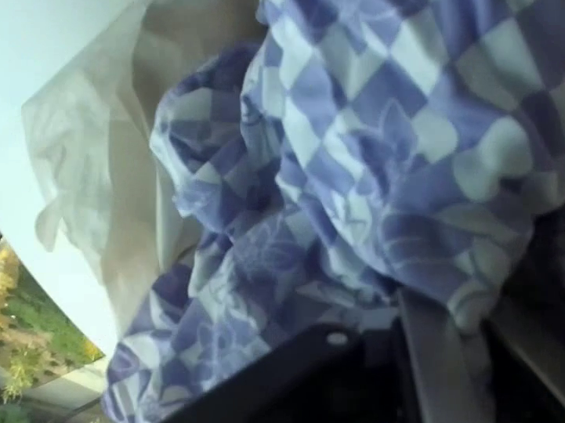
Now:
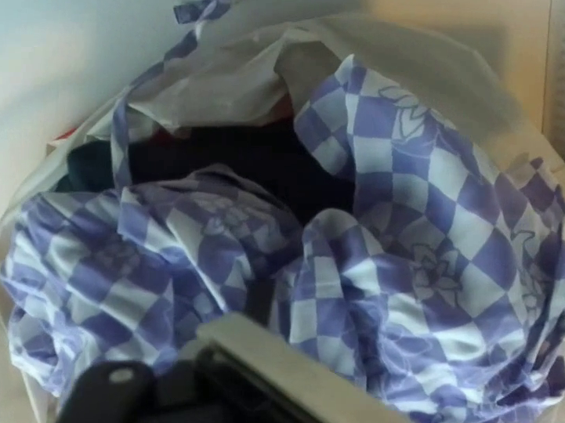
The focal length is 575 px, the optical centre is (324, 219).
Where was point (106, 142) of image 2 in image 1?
out of view
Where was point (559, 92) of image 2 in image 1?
out of view
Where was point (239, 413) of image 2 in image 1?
on the gripper
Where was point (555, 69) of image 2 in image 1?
out of view
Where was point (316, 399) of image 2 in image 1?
on the gripper
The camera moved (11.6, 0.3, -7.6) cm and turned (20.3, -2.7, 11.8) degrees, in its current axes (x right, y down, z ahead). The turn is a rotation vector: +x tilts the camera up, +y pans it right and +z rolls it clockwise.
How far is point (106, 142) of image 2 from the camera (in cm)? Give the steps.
Same point in image 1: out of view, so can't triangulate
Estimated depth ≈ 24.3 cm
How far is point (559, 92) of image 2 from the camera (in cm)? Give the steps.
Same point in image 1: out of view, so can't triangulate
Estimated depth ≈ 28.8 cm
